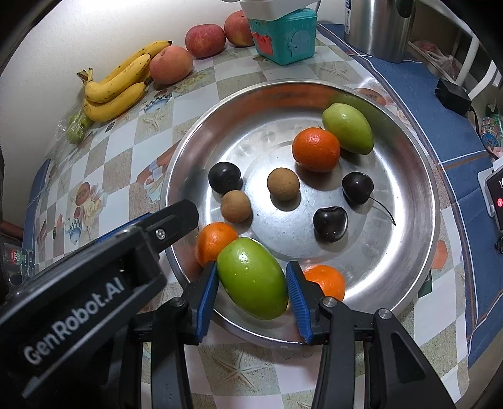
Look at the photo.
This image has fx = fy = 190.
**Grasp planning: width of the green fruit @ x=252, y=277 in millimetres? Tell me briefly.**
The green fruit @ x=252, y=277: about 33 mm.

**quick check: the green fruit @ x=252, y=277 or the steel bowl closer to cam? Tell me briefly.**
That would be the green fruit.

